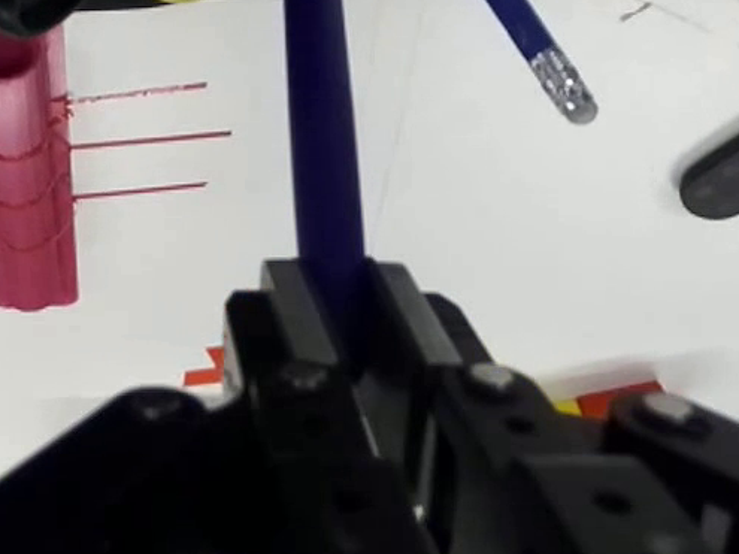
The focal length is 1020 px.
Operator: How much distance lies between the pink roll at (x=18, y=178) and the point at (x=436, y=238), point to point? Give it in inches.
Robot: about 8.7 inches
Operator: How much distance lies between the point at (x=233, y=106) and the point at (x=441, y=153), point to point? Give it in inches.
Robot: about 4.1 inches
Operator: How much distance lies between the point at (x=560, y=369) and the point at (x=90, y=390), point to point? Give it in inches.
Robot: about 11.2 inches
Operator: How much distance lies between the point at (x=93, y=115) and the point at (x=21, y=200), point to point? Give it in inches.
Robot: about 1.8 inches
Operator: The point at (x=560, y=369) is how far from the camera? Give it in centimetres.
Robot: about 66.8 centimetres
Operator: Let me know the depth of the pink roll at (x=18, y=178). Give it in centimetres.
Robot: about 39.1 centimetres
